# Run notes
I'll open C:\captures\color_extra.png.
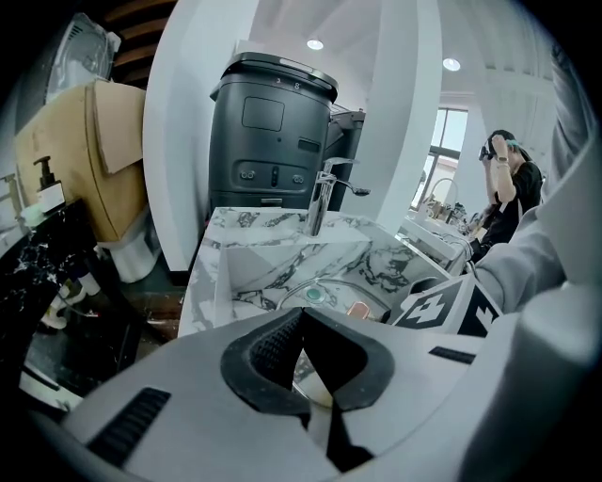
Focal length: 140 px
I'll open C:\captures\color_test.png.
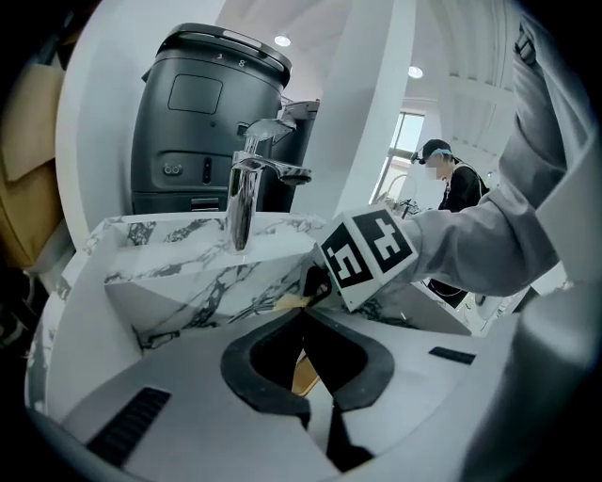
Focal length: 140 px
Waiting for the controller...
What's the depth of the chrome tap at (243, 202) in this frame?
7.3 inches
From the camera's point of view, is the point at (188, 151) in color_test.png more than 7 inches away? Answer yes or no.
Yes
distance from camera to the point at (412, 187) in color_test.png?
154.3 inches
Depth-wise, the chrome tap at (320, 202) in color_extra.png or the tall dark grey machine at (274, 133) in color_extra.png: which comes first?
The chrome tap
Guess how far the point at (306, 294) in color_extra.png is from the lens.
13.9 inches
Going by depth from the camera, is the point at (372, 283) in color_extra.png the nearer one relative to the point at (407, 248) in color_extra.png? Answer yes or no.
No
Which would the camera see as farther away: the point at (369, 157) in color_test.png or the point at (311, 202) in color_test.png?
The point at (311, 202) in color_test.png
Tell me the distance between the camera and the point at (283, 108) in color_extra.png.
18.0 inches
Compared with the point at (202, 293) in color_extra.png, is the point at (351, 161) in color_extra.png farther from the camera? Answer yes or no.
Yes
